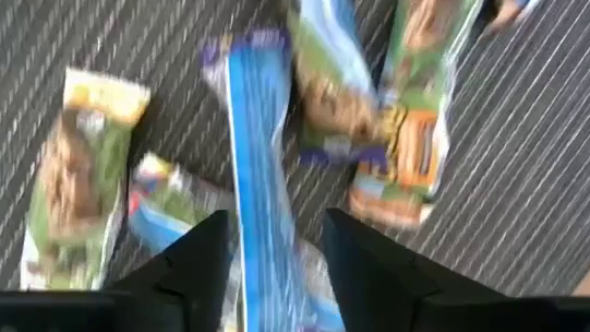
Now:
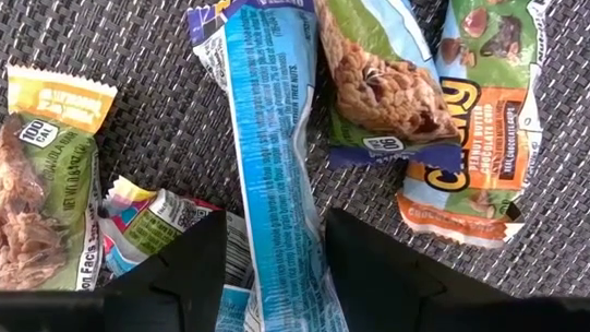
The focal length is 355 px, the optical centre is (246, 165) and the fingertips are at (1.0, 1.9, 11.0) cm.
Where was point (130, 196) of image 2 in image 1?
[154, 170]
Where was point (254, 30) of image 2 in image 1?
[248, 62]
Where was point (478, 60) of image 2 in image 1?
[405, 91]
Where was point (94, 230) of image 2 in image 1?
[122, 197]
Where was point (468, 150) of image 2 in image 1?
[397, 155]
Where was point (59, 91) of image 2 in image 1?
[106, 90]
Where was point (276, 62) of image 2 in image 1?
[262, 86]
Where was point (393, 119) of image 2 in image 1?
[343, 126]
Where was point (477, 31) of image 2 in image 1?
[405, 70]
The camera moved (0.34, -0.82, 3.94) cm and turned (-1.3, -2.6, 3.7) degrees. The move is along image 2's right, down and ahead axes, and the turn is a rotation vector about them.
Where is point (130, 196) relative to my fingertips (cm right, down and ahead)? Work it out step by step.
Match in image 1: (154, 170)
Lens distortion: small
Without the rotation = (154, 170) rotated by (1.3, 2.6, -3.7) degrees = (171, 167)
Disparity in x = 171 - 130 = 41 px
Pixels from centre = 171 - 246 = -75 px
Depth = (focal length * move right - pixels from centre * move ahead) / disparity = (355 * 0.34 - (-75) * 3.94) / 41 = (120.7 - (-295.5)) / 41 = 416.2 / 41 = 10.2 cm
Right of the camera = (x - centre x) * depth / focal length = (130 - 246) * 10.2 / 355 = -3.3 cm
Down from the camera = (y - centre y) * depth / focal length = (196 - 165) * 10.2 / 355 = 0.9 cm
From the fingertips = (right, down, depth) - fingertips = (-3.3, 0.9, 10.2) - (1.0, 1.9, 11.0) = (-4.3, -1.0, -0.8) cm
Is that point where the fingertips would close? maybe
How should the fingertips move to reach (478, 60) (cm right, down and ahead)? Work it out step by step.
Match in image 1: (405, 91)
Lens distortion: small
Without the rotation = (405, 91) rotated by (1.3, 2.6, -3.7) degrees = (420, 70)
Disparity in x = 420 - 478 = -58 px
Pixels from centre = 420 - 246 = 174 px
Depth = (focal length * move right - pixels from centre * move ahead) / disparity = (355 * 0.34 - 174 * 3.94) / (-58) = (120.7 - 685.56) / (-58) = -564.86 / (-58) = 9.7 cm
Right of the camera = (x - centre x) * depth / focal length = (478 - 246) * 9.7 / 355 = 6.3 cm
Down from the camera = (y - centre y) * depth / focal length = (60 - 165) * 9.7 / 355 = -2.9 cm
From the fingertips = (right, down, depth) - fingertips = (6.3, -2.9, 9.7) - (1.0, 1.9, 11.0) = (5.3, -4.8, -1.3) cm
Is that point where the fingertips would close? no
